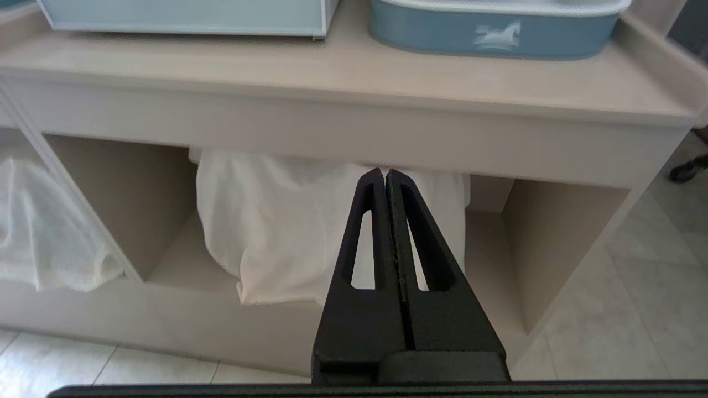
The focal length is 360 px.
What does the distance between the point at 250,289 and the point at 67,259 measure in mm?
430

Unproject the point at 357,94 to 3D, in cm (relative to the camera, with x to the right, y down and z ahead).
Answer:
(0.0, -11.4, 40.3)

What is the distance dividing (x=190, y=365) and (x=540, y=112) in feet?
3.638

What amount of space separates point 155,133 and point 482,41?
445 millimetres

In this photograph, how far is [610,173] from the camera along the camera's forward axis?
0.436m

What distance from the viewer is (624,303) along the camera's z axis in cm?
121.4

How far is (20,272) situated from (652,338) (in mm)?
1741

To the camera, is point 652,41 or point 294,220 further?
point 294,220

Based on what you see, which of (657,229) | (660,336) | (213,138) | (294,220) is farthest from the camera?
(657,229)

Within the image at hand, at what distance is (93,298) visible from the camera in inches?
34.49

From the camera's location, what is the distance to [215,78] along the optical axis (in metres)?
0.419

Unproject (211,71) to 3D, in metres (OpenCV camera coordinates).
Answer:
(-0.174, -0.151, 0.433)

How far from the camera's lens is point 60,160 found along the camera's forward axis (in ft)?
1.852

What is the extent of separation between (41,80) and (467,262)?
812 mm

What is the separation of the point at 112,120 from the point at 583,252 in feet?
2.315

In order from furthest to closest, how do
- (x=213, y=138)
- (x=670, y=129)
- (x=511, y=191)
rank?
(x=511, y=191), (x=213, y=138), (x=670, y=129)

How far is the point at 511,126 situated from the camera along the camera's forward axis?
405mm

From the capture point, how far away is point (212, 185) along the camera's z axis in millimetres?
676

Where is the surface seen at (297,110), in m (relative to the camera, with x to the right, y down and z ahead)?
(-0.071, -0.103, 0.432)

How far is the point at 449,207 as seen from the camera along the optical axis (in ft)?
2.151

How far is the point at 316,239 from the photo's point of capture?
0.702m

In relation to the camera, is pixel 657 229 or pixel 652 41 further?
pixel 657 229

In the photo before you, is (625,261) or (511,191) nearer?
(511,191)
